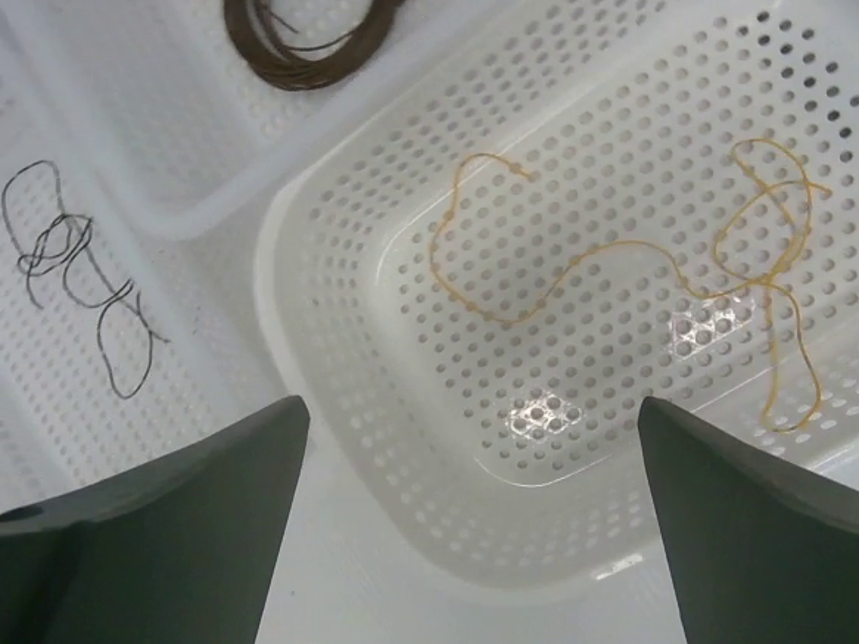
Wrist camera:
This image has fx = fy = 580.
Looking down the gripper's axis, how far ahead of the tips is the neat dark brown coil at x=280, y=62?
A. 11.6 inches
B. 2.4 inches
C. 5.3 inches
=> A
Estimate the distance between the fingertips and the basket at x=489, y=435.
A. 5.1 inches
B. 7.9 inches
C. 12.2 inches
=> B
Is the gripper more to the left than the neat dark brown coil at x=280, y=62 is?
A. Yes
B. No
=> B
